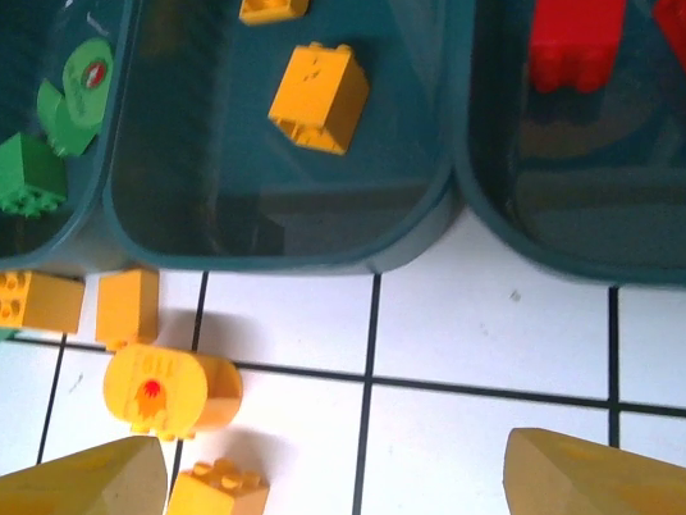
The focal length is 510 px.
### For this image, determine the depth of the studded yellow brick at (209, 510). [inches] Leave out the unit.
8

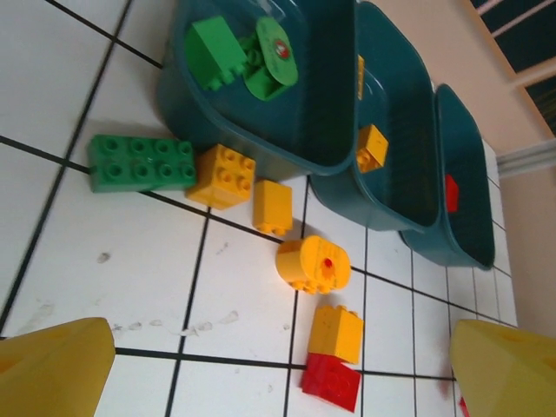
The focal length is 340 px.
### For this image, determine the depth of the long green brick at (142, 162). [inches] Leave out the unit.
8

